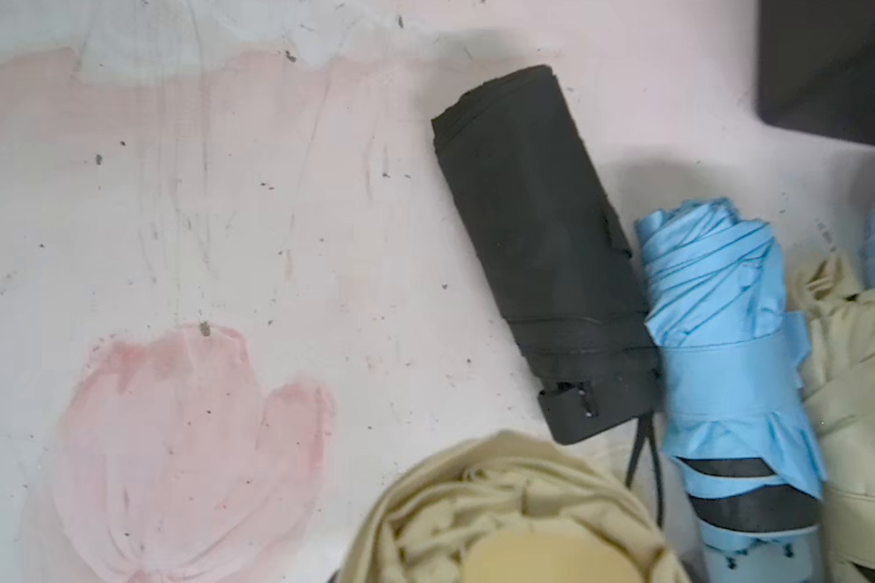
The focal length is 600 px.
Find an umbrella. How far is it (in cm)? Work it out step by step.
Location: (544, 227)
Edges: (483, 85), (625, 421)
Apparent span = sqrt((625 - 483)^2 + (421 - 85)^2) = 365 px
Real span ≈ 15.2 cm
Depth = focal length * real span / apparent span = 600 * 15.2 / 365 = 25.0 cm
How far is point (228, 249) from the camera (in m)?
0.274
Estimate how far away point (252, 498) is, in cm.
26.0
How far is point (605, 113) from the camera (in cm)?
32.2
